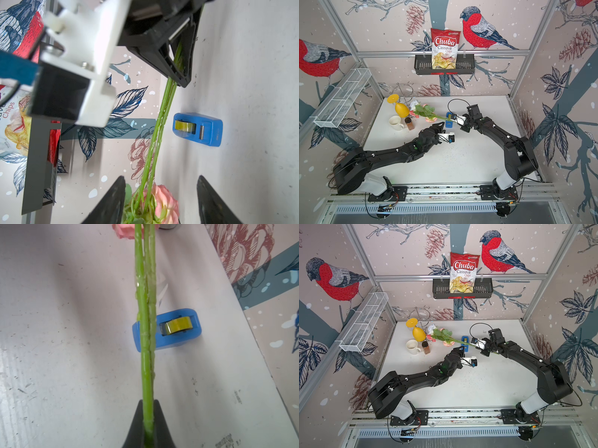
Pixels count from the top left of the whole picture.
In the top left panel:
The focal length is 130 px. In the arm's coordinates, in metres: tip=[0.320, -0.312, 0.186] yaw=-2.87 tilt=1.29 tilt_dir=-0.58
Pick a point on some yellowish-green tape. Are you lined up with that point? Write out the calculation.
Yellowish-green tape: pixel (184, 126)
Spot straight below the gripper: (284, 170)
Gap right in the image ~ -0.132 m
Gap up in the image ~ 0.075 m
Image right, in the arm's axes = (cos(yaw), sin(yaw)) = (cos(-2.87), sin(-2.87)) = (-0.963, -0.268)
Image up, in the arm's axes = (-sin(yaw), cos(yaw)) = (0.268, -0.963)
Move = gap right * image right + gap up * image up = -0.132 * (-0.963, -0.268) + 0.075 * (0.268, -0.963) = (0.147, -0.037) m
New position = tip + move = (0.320, -0.312) + (0.147, -0.037) = (0.467, -0.349) m
Length of the move = sqrt(0.147**2 + (-0.037)**2) = 0.152 m
Lined up (within 0.02 m)? 0.152 >= 0.02, so no
